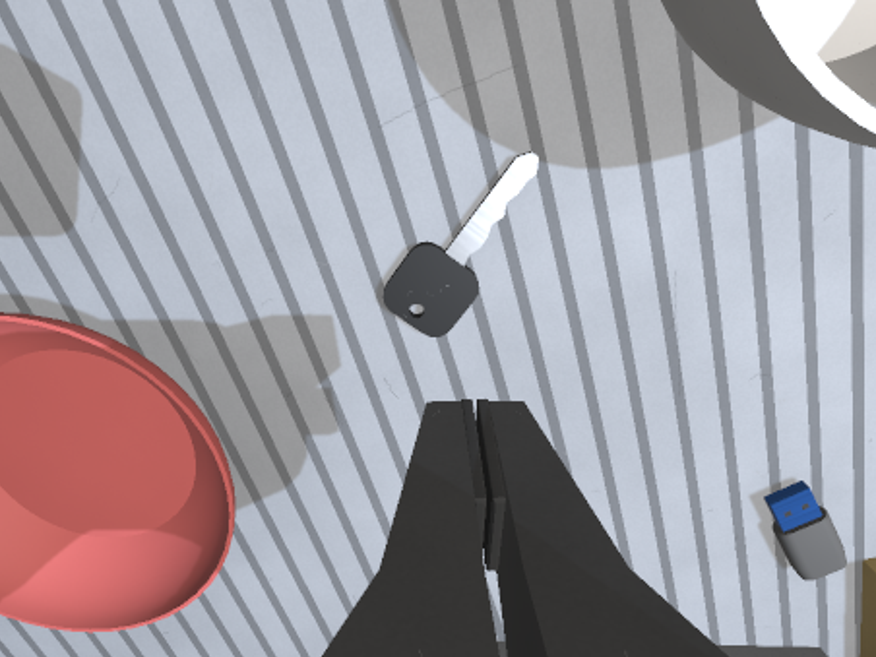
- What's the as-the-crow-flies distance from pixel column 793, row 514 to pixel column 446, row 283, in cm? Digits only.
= 12.8
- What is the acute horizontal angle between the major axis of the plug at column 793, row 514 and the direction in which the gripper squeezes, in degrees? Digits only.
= 58
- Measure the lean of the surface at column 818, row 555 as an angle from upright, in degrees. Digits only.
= 90
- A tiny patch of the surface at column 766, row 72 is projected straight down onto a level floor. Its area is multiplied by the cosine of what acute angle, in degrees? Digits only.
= 87
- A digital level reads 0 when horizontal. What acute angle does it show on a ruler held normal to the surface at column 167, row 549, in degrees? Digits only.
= 49
